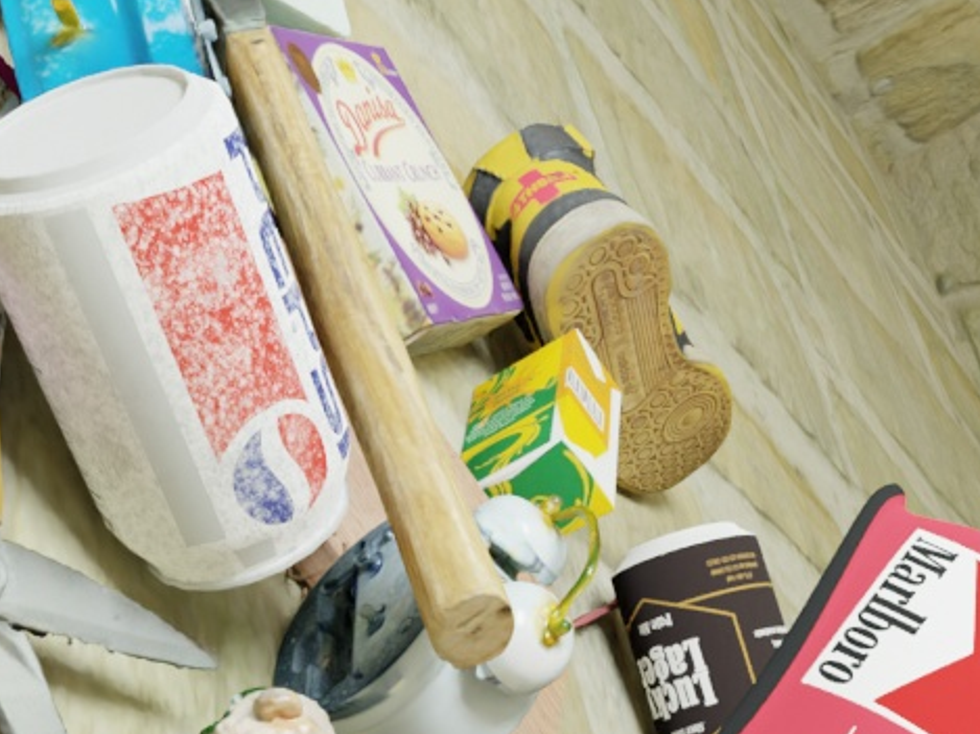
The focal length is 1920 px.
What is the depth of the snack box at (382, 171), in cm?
85.9
